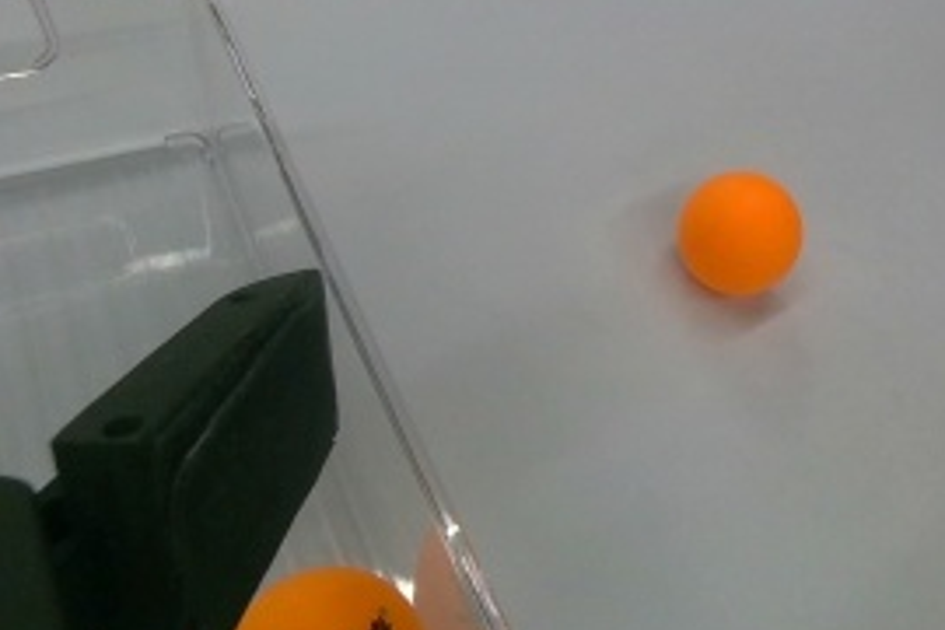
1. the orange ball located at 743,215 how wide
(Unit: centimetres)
A grasp on the orange ball located at 743,215 requires a jaw opening of about 3.7 centimetres.
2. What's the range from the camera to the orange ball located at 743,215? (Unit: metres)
From the viewpoint of this photo, the orange ball located at 743,215 is 0.233 metres away.
